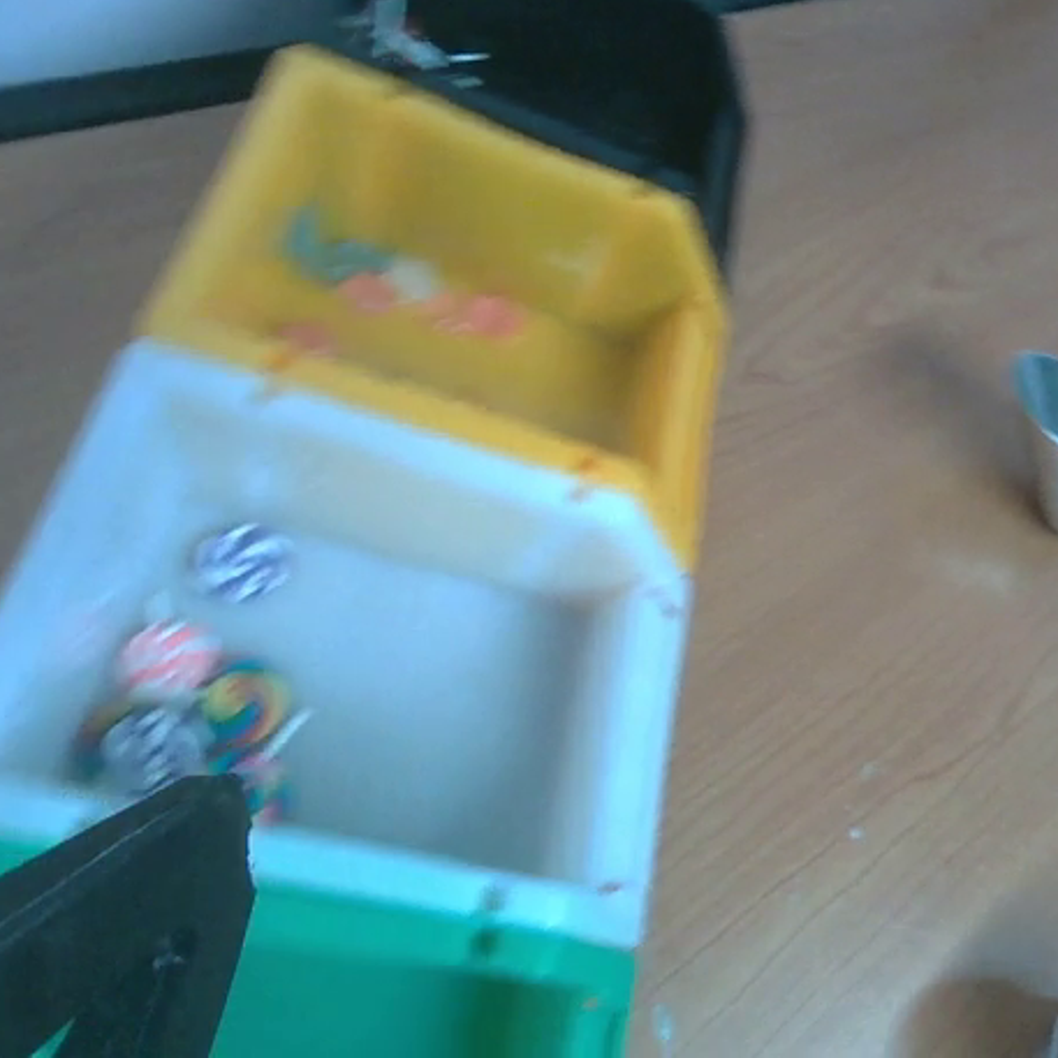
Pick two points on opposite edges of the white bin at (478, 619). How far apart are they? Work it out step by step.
True span ≈ 18.1 cm
Edge pixels: (11, 576), (674, 697)
Span in the image = √((674 − 11)² + (697 − 576)²) = 674 px
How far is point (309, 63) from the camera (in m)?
0.288
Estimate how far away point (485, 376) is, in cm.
35.5
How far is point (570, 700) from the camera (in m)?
0.313
